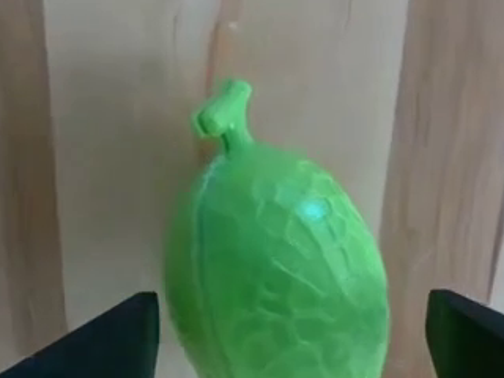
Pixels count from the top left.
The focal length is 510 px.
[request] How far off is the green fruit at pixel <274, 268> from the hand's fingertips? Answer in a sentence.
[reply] The distance from the fingertips to the green fruit at pixel <274, 268> is 0.7 inches.
